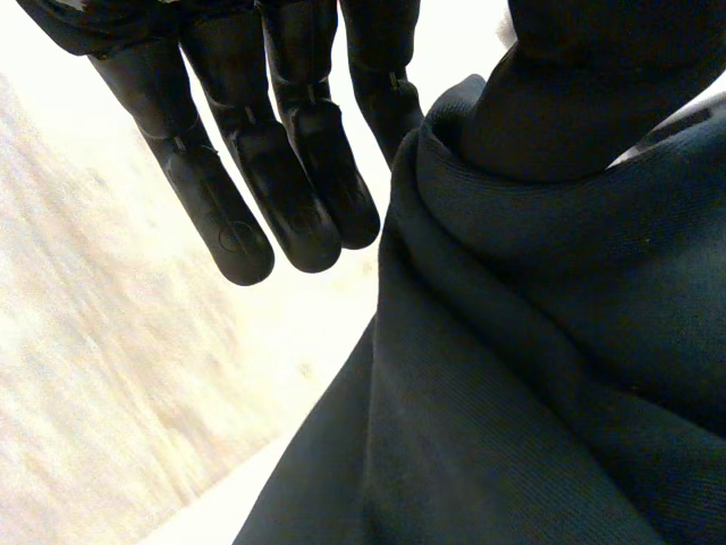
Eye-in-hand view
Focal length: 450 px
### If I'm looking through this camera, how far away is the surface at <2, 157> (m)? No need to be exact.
approximately 0.50 m

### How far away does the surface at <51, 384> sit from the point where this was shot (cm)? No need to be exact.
approximately 49 cm

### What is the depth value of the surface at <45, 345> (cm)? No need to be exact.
approximately 49 cm

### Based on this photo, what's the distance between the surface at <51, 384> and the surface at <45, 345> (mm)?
approximately 43 mm

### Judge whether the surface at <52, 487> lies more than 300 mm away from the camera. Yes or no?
yes

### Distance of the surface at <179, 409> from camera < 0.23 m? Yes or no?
no

